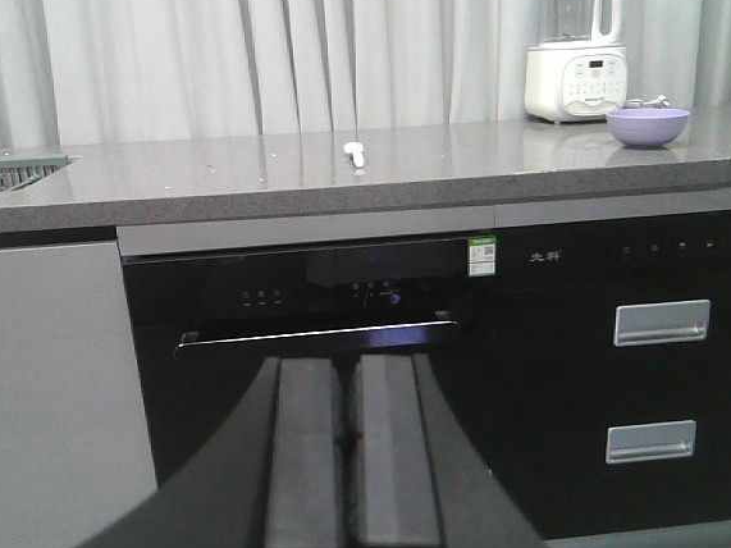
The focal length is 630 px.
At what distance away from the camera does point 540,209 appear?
1.021m

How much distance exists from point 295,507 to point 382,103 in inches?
60.68

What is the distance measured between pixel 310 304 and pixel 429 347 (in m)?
0.217

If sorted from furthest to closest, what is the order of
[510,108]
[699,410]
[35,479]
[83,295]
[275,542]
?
[510,108] → [699,410] → [35,479] → [83,295] → [275,542]

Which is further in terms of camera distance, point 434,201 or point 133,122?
point 133,122

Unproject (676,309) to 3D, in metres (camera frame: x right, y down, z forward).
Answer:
(0.531, 0.059, 1.113)

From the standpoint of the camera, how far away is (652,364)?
114.6 cm

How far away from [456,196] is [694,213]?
40.0 centimetres

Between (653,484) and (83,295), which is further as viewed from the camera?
(653,484)

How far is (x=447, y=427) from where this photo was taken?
0.094m

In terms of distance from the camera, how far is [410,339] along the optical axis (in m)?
1.025

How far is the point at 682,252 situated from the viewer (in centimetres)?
107.7

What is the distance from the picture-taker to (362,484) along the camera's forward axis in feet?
0.268

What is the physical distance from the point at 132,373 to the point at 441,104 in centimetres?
97.7

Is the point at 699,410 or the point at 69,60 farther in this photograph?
the point at 69,60

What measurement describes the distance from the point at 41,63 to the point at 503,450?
135.3cm

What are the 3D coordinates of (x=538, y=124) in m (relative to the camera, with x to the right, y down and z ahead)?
(0.397, -0.344, 1.459)

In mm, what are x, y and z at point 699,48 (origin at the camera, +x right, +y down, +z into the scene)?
(841, -571, 1606)

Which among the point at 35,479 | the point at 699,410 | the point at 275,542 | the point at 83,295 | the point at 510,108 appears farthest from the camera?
the point at 510,108

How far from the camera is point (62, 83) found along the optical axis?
4.853 feet

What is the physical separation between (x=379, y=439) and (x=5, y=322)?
104.2 centimetres

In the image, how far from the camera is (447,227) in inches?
39.89

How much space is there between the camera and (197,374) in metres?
1.034
